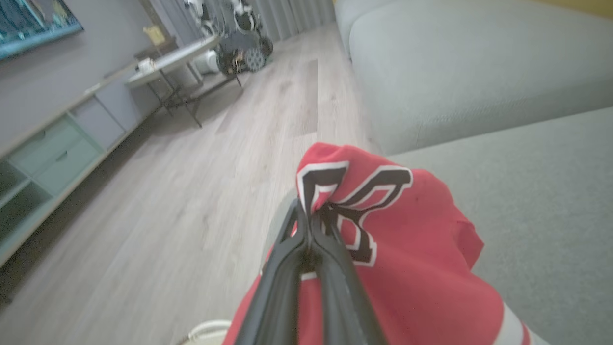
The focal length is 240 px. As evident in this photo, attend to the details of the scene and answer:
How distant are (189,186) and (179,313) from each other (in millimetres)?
674

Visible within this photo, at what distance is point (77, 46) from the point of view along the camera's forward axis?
191.2 centimetres

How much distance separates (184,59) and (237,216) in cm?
124.3

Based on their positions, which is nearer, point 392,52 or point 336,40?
point 392,52

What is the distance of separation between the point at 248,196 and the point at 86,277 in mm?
788

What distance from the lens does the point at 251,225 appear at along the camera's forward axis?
903mm

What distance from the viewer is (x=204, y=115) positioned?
1991 millimetres

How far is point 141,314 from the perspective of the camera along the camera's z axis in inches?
29.90

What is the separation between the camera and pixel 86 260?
1069mm

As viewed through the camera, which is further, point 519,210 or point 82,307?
point 82,307

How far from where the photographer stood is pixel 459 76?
502 mm

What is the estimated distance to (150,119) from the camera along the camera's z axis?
2480mm

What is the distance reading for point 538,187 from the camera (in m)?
0.248

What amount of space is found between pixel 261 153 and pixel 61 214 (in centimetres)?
148.4

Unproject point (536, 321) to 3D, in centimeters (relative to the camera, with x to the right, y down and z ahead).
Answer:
(17.7, 11.4, 16.8)

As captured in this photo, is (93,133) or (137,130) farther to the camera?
(137,130)

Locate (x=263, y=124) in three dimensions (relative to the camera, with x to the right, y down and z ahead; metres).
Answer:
(-0.267, -0.297, 1.506)

